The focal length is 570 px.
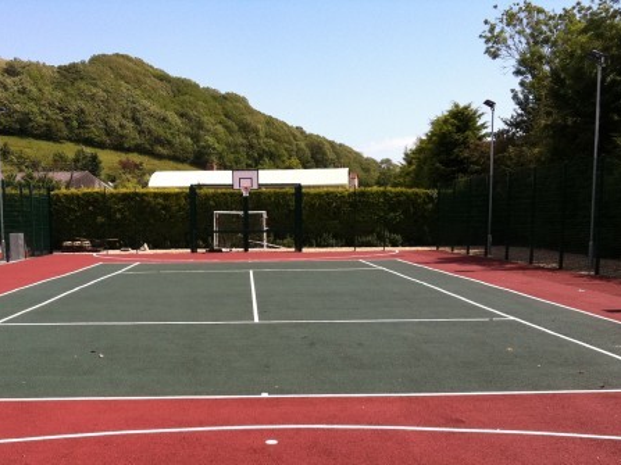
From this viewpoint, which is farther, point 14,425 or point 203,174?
point 203,174

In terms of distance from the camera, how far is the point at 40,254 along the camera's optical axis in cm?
2564

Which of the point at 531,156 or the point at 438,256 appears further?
the point at 531,156

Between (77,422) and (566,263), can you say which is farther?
(566,263)

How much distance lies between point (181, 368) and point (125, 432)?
2.03 metres

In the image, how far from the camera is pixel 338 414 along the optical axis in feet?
18.1

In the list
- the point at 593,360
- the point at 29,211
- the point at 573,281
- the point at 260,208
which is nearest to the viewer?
the point at 593,360

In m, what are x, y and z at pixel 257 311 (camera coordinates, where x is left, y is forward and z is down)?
(1.04, 10.98, 1.54)

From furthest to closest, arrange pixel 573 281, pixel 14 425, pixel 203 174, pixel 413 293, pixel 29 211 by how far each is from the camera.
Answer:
pixel 203 174
pixel 29 211
pixel 573 281
pixel 413 293
pixel 14 425

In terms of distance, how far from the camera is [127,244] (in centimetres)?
2895

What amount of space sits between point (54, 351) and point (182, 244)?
70.4 feet

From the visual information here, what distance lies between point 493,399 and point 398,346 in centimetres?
230

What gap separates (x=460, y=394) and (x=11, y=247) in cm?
2112

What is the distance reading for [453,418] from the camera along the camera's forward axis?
5497 mm

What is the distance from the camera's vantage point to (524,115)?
1620 inches

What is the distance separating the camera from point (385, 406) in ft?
19.0

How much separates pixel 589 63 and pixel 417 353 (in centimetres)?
2179

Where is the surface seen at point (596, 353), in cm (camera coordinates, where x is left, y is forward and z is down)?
(-386, 797, 164)

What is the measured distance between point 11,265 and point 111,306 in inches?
444

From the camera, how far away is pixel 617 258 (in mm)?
18299

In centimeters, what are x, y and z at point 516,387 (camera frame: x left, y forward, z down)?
(-226, 644, 172)

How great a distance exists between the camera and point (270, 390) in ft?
20.3

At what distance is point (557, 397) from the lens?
6142 mm
